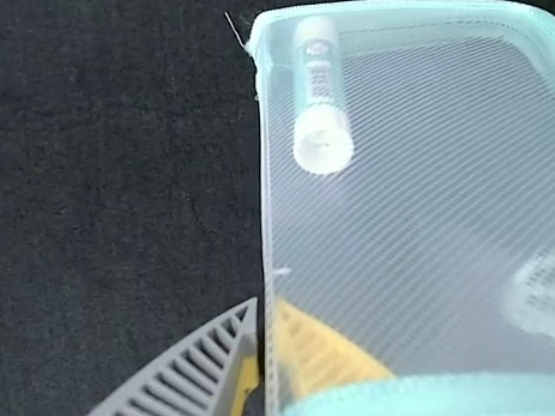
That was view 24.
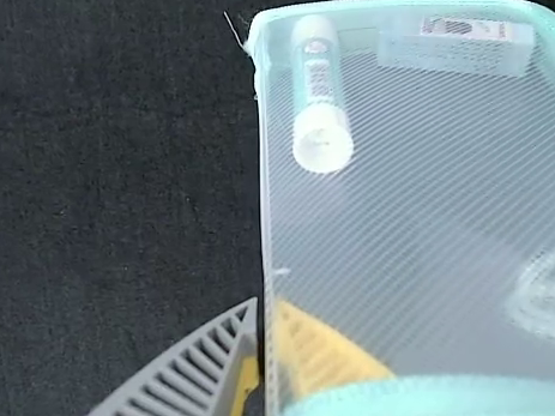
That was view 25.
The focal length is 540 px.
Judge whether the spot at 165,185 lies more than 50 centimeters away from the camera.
No.
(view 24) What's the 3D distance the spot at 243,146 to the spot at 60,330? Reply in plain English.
Straight line: 11.5 centimeters.
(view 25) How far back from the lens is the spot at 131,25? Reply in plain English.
I'd say 21.2 centimeters.
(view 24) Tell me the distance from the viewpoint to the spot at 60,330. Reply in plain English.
About 24.1 centimeters from the camera.
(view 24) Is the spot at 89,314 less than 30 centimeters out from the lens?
Yes.
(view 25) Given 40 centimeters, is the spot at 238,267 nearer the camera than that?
Yes.
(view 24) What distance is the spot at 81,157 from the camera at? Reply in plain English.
It's about 22.4 centimeters away.
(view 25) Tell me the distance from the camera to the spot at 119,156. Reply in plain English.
Looks like 22.3 centimeters.
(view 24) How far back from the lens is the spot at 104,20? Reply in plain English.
21.3 centimeters.
